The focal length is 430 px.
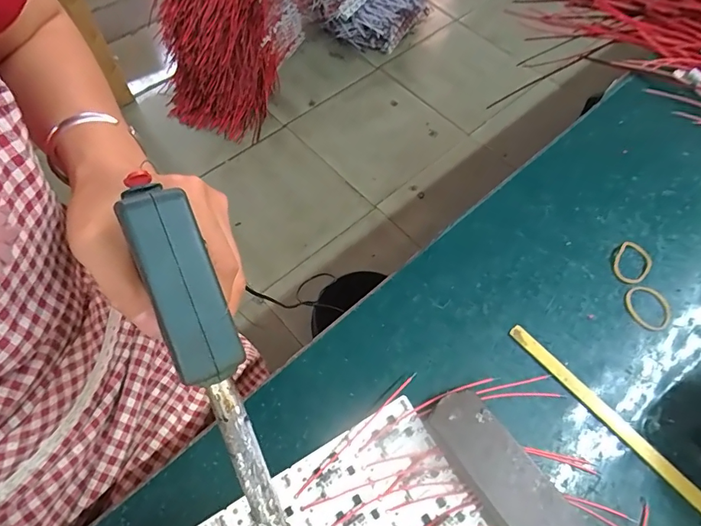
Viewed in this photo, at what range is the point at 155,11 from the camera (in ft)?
4.400

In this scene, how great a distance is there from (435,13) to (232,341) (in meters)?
1.773

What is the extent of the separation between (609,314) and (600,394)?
0.184 ft

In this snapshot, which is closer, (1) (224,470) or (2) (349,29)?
(1) (224,470)

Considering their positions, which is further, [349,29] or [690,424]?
[349,29]

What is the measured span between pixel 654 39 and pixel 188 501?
538 millimetres

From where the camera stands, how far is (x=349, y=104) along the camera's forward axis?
145.9 centimetres

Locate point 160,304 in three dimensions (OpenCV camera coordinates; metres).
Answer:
(-0.076, 0.017, 0.173)

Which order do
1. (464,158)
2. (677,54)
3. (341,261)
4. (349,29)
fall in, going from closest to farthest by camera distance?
1. (677,54)
2. (341,261)
3. (464,158)
4. (349,29)

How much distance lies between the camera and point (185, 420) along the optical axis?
1.096ft

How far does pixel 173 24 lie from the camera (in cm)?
127.3

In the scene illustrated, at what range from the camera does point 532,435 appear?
26.3cm

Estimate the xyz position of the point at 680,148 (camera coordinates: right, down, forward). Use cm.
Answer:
(27.2, -9.5, 35.9)

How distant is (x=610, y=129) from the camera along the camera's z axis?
1.215ft

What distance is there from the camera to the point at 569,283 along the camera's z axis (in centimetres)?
30.6

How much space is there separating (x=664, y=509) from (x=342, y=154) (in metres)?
1.196

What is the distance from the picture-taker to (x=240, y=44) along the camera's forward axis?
1303 millimetres

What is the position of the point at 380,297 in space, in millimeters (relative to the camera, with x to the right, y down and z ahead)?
(21, 24, 300)

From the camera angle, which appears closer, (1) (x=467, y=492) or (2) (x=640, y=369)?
(1) (x=467, y=492)

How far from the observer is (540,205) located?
0.334m

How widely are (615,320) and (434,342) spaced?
126mm

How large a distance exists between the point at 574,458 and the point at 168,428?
27.4 centimetres

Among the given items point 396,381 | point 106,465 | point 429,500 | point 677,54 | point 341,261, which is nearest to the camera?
point 429,500
